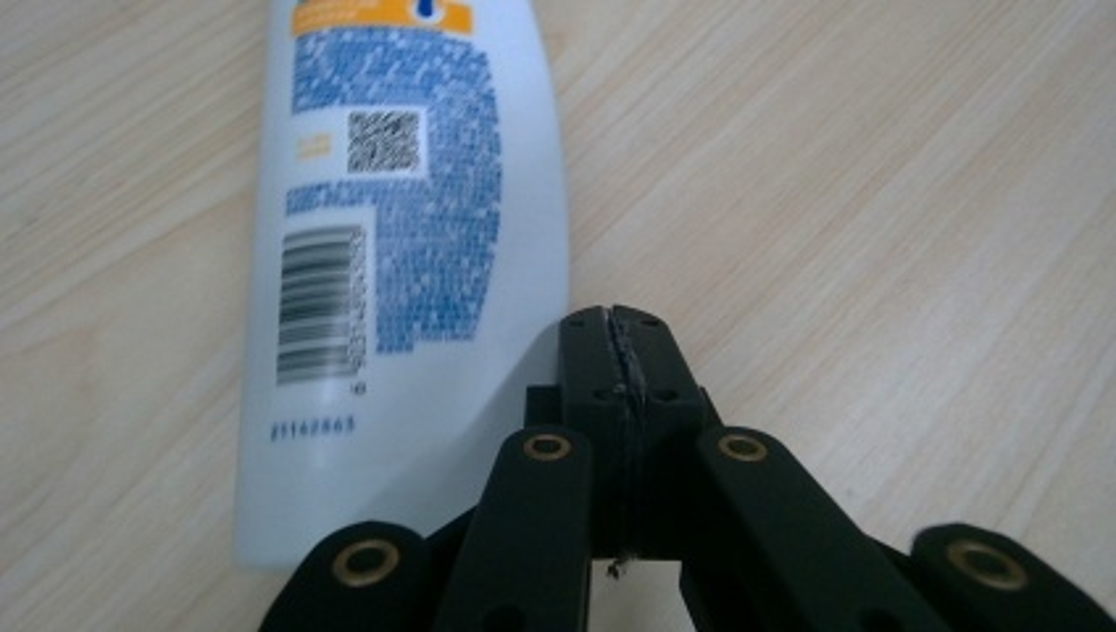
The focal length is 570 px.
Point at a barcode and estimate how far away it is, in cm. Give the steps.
Pixel: (317, 306)
Edges: (321, 230), (321, 377)
Size in the image = 377 - 230 = 147 px
Real size ≈ 2.5 cm
Depth = focal length × real size / size in the image = 570 × 2.5 / 147 = 9.7 cm
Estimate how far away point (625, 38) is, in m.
0.155
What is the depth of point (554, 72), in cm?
15.1
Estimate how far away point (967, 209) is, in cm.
14.3
